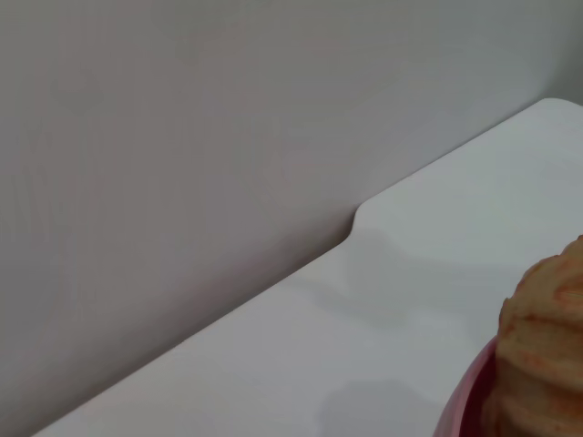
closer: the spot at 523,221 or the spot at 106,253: spot at 106,253
